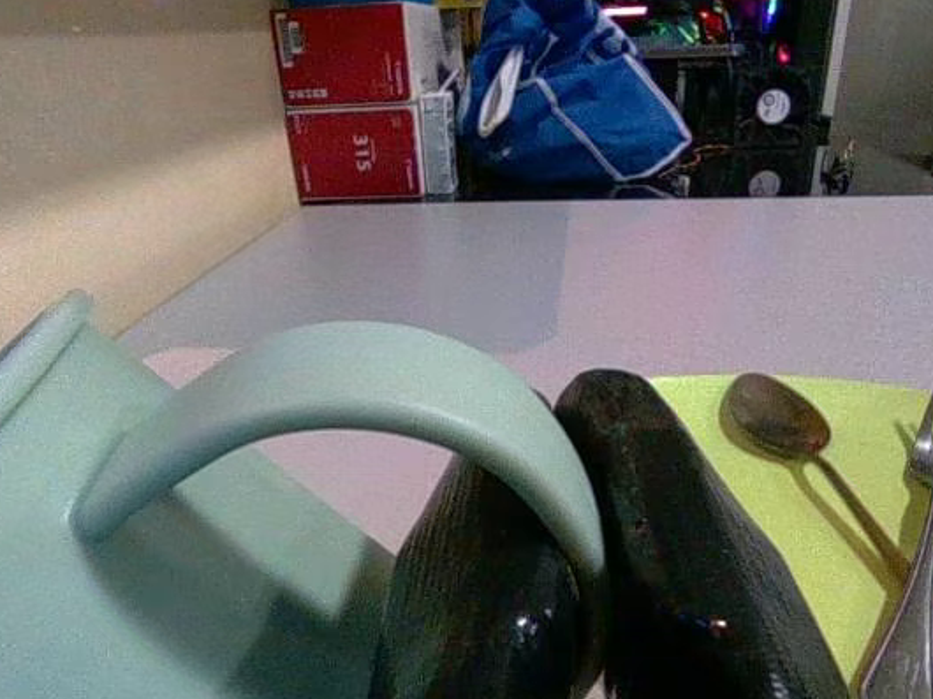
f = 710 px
How wide does the blue bag at (571, 71) measure in inches? About 10.5 in.
distance the spoon at (826, 469) and the blue bag at (571, 71)
Measure in inches. About 27.8 in.
Next: the spoon at (826, 469) or the fork at (923, 574), which is closer to the camera? The fork.
